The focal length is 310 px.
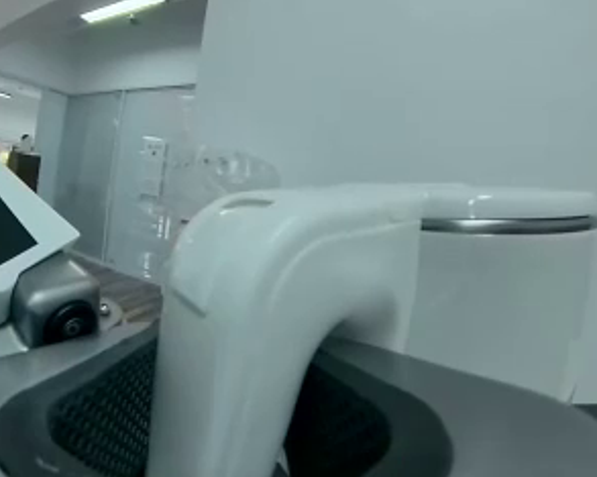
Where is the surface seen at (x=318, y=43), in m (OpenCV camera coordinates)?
(0.083, -0.557, 0.796)

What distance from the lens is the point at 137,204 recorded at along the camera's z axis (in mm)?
3373

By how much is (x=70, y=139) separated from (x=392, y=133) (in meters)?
4.627

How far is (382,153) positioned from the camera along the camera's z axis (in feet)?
2.646

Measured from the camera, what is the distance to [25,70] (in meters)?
2.596

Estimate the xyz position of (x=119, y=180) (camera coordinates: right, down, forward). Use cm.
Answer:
(-225.2, -68.0, 340.0)

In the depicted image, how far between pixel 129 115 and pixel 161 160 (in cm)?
83.6

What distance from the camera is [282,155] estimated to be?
2.830 ft

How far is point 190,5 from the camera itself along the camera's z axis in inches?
94.82

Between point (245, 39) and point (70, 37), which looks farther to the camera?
point (70, 37)

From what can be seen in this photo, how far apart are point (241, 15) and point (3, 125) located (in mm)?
4237

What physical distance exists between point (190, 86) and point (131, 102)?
936 mm

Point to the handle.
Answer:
[263, 266]

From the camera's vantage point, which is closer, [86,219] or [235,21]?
[235,21]

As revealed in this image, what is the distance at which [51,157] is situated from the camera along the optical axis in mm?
3522

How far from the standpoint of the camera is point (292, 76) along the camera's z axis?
2.711 ft

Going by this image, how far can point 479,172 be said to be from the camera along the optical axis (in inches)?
29.96

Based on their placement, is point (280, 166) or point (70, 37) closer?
point (280, 166)
